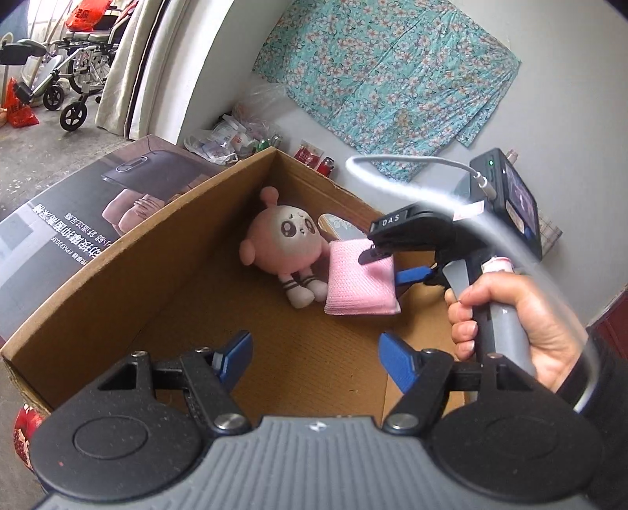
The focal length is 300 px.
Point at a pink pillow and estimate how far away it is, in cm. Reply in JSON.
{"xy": [358, 289], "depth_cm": 33.7}
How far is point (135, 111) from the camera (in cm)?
118.5
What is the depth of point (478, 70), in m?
1.226
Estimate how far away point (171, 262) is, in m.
0.233
